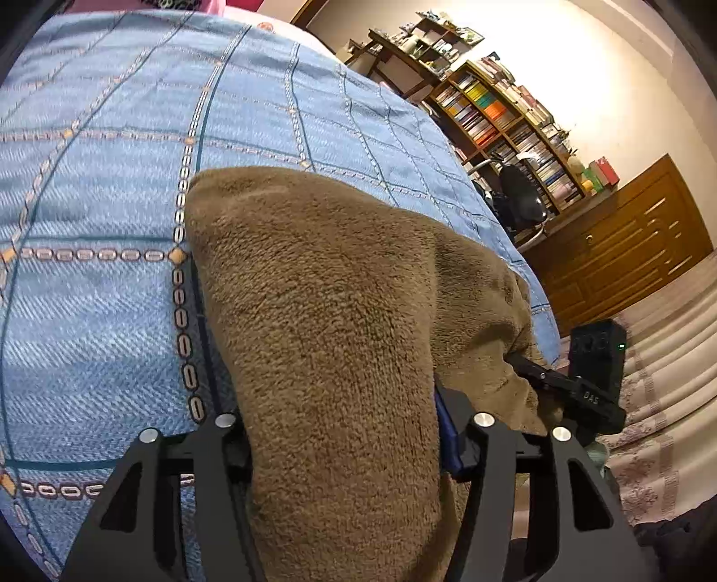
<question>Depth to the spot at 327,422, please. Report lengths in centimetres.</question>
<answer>about 6.8 centimeters</answer>
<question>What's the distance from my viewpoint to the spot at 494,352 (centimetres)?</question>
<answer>about 16.1 centimeters</answer>
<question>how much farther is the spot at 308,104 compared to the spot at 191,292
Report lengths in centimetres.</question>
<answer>about 22.4 centimeters</answer>
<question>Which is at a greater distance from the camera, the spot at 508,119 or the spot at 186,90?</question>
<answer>the spot at 508,119</answer>
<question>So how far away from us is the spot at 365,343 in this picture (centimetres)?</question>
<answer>about 8.0 centimeters</answer>
